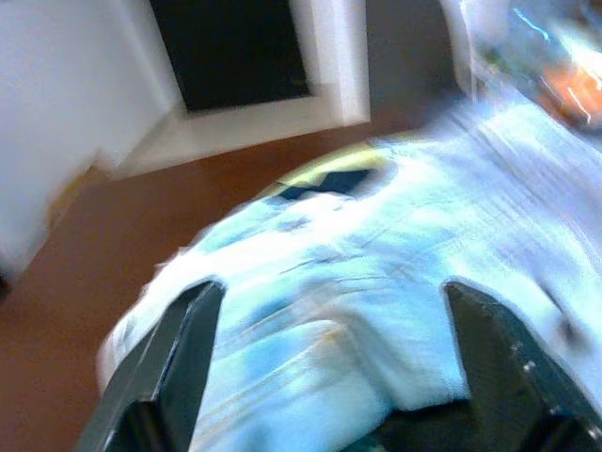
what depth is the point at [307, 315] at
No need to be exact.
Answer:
Its depth is about 165 mm.
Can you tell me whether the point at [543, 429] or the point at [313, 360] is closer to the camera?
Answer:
The point at [543, 429], it seems.
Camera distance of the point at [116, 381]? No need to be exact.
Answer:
Estimated at 73 mm.
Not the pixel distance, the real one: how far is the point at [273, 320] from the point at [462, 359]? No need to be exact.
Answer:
About 85 mm apart.
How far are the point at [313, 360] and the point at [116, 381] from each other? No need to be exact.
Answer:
Estimated: 91 mm.
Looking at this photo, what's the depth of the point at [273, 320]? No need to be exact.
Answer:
Close to 169 mm.
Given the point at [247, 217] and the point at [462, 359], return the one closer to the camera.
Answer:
The closer one is the point at [462, 359].
